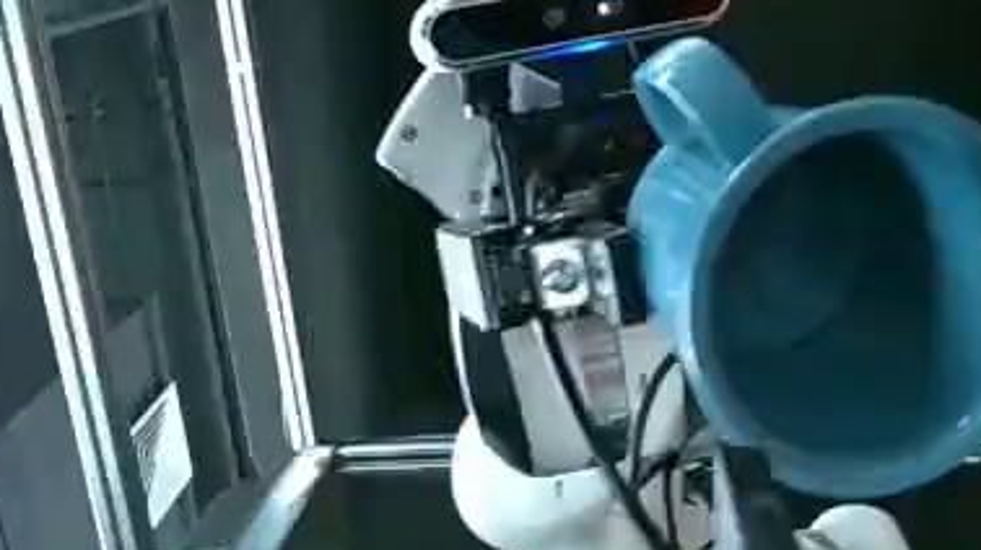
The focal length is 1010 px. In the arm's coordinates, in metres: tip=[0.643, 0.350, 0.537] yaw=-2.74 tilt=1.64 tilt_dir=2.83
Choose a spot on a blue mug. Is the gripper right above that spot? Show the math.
Blue mug: at (847, 255)
Going straight down, the gripper lands: right of the picture
Error right in the picture ≈ 0.074 m, ignoring height (the point only appears left of the landing spot because of the viewpoint)
Error up in the picture ≈ -0.073 m
Picture right, in the arm's axes = (cos(yaw), sin(yaw)) = (cos(-2.74), sin(-2.74)) = (-0.920, -0.391)
Picture up, in the arm's axes = (-sin(yaw), cos(yaw)) = (0.391, -0.920)
Move = error right × picture right + error up × picture up = 0.074 × (-0.920, -0.391) + (-0.073) × (0.391, -0.920) = (-0.097, 0.038) m
Goal = tip + move = (0.643, 0.350) + (-0.097, 0.038) = (0.546, 0.388) m
Distance to move = √((-0.097)² + 0.038²) = 0.104 m
Lined up (within 0.02 m)? 0.104 ≥ 0.02, so no
